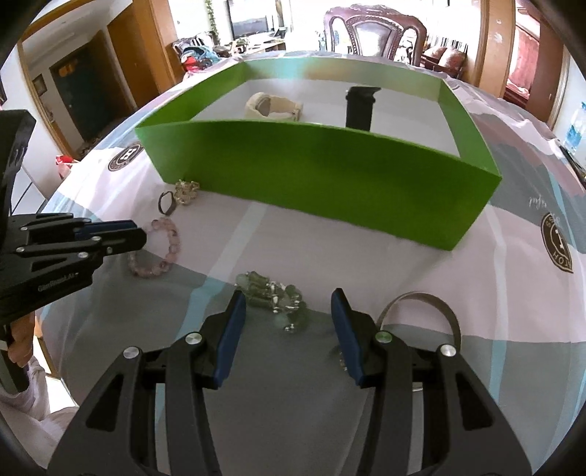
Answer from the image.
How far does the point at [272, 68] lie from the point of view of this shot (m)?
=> Roughly 0.251 meters from the viewpoint.
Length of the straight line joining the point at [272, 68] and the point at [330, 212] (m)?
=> That's roughly 0.246 meters.
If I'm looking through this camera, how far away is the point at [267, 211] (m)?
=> About 0.171 meters from the camera.
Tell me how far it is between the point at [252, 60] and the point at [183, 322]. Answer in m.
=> It comes to 0.332 meters.
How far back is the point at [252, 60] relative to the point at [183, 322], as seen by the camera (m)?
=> About 0.120 meters further away.
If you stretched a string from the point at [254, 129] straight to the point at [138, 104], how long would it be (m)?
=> About 4.419 meters apart.
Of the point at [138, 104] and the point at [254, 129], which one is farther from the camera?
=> The point at [138, 104], it's more distant.
